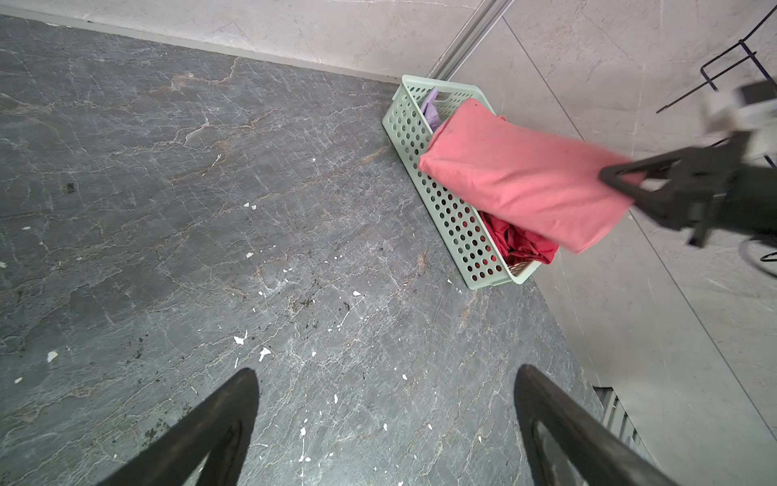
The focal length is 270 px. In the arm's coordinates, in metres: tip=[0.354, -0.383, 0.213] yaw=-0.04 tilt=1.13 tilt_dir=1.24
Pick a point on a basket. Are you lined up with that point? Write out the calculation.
Basket: at (484, 269)
Spot straight below the gripper: (268, 409)
Error right in the image ~ 0.255 m
Error up in the image ~ 0.165 m
Image right, in the arm's axes = (cos(yaw), sin(yaw)) = (cos(-0.04), sin(-0.04)) = (0.999, -0.040)
Image up, in the arm's axes = (-sin(yaw), cos(yaw)) = (0.040, 0.999)
Move = error right * image right + error up * image up = 0.255 * (0.999, -0.040) + 0.165 * (0.040, 0.999) = (0.261, 0.155) m
Target = tip + move = (0.354, -0.383) + (0.261, 0.155) = (0.615, -0.228) m
Distance to move = sqrt(0.261**2 + 0.155**2) = 0.304 m
Lined up (within 0.02 m)? 0.304 >= 0.02, so no
